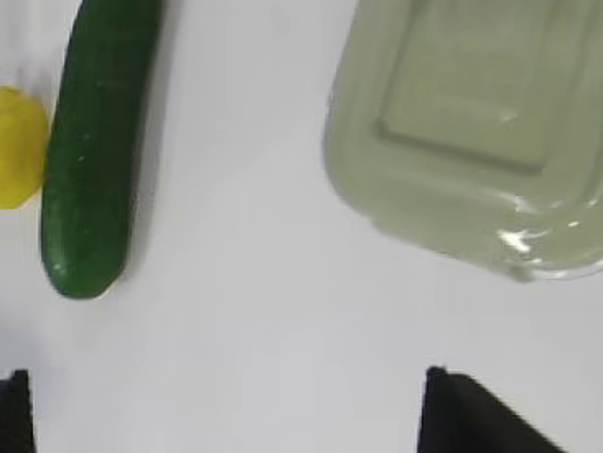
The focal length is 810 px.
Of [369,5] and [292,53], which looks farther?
[292,53]

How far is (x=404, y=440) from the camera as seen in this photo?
0.297 meters

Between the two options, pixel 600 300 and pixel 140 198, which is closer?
pixel 600 300

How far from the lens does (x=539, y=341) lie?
270 millimetres

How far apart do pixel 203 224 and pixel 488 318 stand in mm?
143

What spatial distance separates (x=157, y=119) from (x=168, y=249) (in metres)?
0.065

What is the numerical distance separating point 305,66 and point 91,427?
0.216 m

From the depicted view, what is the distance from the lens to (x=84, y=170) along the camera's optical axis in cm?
37.1

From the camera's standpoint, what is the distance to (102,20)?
1.227 feet

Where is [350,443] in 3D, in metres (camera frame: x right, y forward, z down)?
(0.019, 0.312, 0.084)

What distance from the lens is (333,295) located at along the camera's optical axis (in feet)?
1.056

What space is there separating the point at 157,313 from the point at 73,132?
0.095 meters

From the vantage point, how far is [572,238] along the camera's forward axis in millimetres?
207

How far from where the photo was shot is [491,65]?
220 mm

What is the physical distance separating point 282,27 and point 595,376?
0.187 metres

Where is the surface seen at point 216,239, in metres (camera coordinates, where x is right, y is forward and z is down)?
(-0.038, 0.364, 0.006)

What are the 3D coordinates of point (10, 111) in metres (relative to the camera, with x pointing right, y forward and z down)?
(-0.155, 0.424, -0.062)

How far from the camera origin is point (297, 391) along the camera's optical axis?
32.9 centimetres

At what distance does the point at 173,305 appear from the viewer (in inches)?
14.90

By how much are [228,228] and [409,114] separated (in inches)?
5.66

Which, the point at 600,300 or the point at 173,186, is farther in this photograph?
the point at 173,186
